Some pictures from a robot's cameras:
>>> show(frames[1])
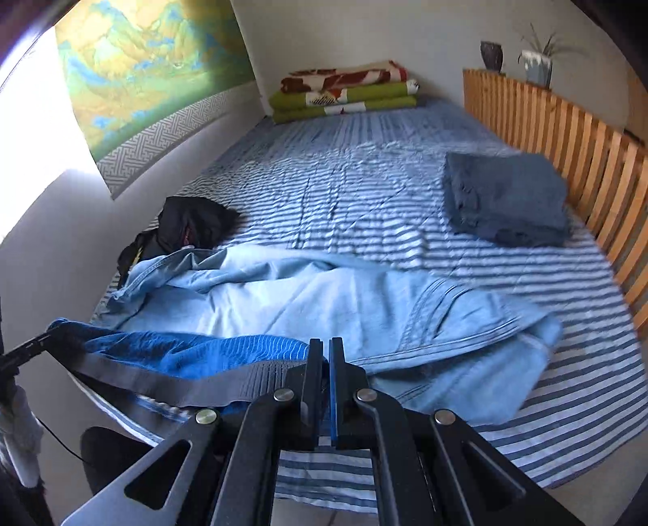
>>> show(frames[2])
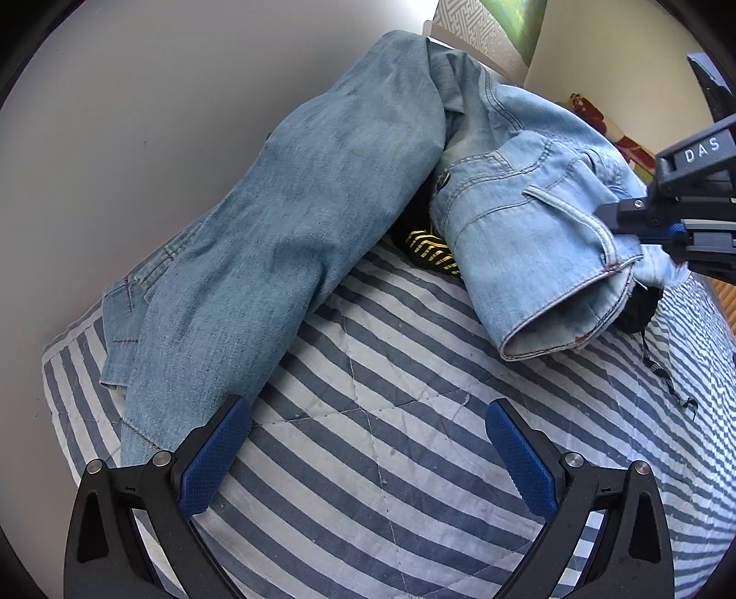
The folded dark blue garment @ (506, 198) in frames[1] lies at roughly 0.363 metres from the camera.
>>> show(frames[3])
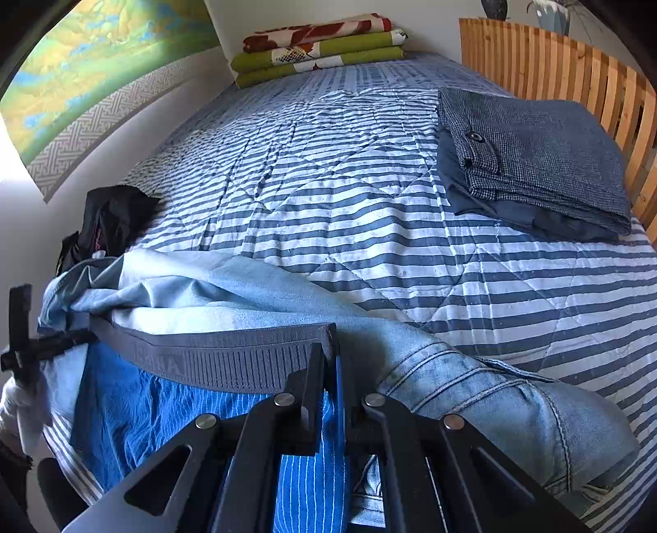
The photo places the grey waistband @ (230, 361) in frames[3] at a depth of 0.138 metres.
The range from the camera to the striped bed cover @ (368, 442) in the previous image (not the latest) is 0.139 metres.
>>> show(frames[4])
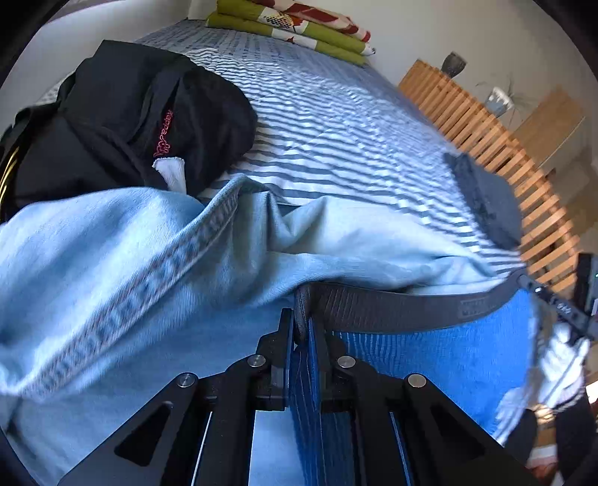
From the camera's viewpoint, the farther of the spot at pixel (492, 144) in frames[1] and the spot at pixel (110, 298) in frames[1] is the spot at pixel (492, 144) in frames[1].
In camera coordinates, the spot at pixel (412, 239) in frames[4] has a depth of 0.200 metres.
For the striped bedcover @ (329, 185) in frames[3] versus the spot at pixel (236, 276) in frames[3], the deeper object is the striped bedcover @ (329, 185) in frames[3].
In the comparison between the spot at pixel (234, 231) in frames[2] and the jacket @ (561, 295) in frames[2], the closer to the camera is the jacket @ (561, 295) in frames[2].
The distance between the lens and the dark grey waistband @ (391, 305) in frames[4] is 0.157 metres.
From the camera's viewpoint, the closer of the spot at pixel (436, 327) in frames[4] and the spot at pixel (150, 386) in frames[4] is the spot at pixel (150, 386) in frames[4].
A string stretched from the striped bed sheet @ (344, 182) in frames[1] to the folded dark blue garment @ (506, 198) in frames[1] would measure 0.390 metres.
